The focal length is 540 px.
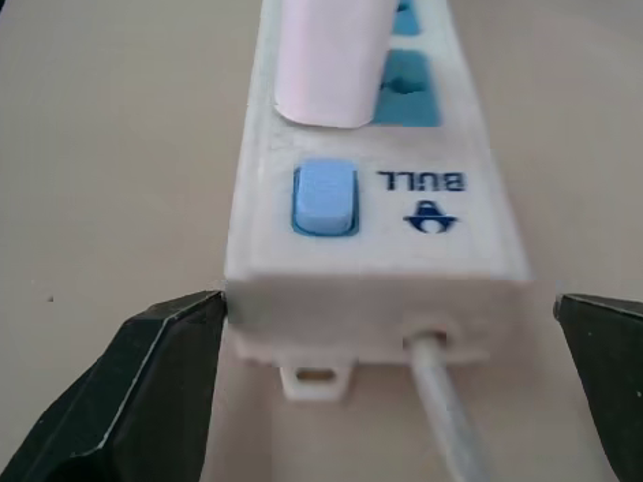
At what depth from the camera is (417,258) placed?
9.3 centimetres

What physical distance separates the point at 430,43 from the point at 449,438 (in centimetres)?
9.6

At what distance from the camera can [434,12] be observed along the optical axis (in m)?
0.15

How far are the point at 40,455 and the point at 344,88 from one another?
8.0 cm

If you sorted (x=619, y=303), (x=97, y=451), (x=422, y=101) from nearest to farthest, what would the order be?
(x=97, y=451)
(x=619, y=303)
(x=422, y=101)

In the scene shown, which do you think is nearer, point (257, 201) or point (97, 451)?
point (97, 451)

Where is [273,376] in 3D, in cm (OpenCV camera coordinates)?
(-1.0, 2.9, 11.6)

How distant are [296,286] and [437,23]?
0.299ft

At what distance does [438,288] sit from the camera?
9.3cm

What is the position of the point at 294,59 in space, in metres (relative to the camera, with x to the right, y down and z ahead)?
(-0.005, -0.035, 0.107)

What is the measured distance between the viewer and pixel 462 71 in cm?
12.9

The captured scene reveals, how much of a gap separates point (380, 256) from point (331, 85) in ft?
0.12

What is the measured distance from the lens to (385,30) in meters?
0.11

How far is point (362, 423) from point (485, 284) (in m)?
0.04

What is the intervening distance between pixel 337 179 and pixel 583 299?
49 millimetres

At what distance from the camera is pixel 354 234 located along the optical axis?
0.09 meters

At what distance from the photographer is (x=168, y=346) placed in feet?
0.24

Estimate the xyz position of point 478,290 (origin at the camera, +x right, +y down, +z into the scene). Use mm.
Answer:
(28, 9, 94)

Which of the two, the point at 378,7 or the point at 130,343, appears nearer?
the point at 130,343

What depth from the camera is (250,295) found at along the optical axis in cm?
9.3

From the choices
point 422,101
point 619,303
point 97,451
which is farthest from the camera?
point 422,101

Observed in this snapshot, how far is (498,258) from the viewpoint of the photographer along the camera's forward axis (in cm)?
9.4

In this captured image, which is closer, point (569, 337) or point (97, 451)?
point (97, 451)
